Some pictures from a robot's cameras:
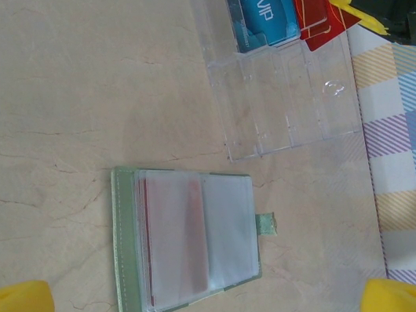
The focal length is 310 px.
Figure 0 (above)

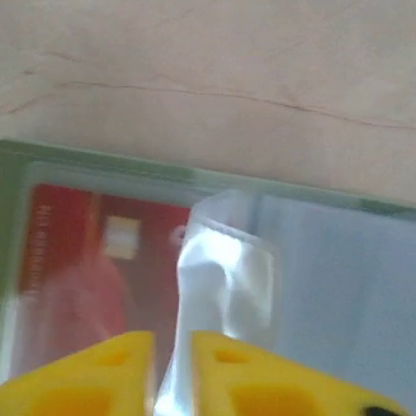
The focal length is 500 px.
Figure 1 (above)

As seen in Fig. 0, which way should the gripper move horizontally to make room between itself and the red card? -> left
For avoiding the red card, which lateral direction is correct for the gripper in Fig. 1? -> right
